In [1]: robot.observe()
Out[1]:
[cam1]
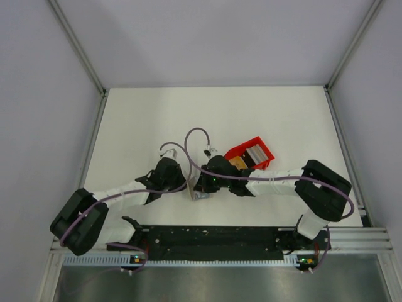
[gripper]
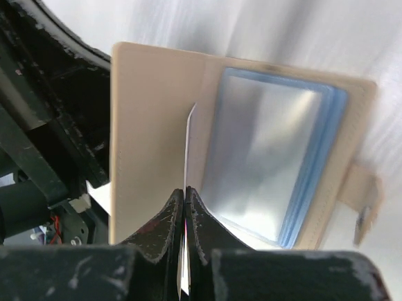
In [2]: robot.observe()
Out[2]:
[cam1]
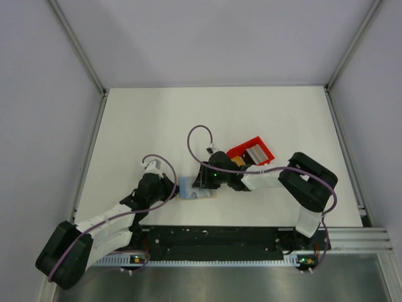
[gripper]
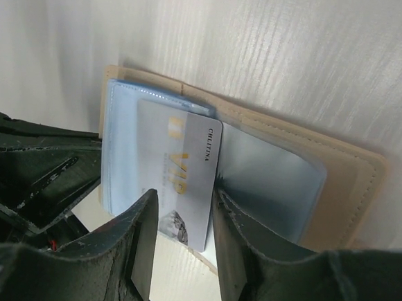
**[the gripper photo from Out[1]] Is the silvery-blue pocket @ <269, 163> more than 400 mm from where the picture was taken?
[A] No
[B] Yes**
[A]

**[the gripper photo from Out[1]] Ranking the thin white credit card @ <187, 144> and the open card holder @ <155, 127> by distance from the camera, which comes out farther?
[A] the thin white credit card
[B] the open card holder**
[A]

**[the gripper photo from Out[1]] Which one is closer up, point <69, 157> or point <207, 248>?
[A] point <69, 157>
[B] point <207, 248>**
[B]

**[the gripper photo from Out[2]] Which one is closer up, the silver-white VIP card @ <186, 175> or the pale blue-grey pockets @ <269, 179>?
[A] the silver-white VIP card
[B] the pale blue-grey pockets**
[B]

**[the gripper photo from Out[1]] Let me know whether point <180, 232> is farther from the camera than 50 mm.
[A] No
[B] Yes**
[B]

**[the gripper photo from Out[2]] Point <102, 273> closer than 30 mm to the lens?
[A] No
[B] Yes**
[A]

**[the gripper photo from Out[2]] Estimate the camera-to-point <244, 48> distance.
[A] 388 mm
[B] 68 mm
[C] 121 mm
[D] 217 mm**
[C]

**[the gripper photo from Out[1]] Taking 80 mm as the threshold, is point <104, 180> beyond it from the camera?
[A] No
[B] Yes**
[B]

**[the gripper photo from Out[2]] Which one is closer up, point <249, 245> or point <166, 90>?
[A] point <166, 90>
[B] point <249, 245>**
[B]

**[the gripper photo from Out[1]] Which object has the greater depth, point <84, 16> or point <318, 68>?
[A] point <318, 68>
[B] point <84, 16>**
[B]

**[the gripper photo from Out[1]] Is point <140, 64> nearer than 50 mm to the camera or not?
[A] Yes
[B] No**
[B]

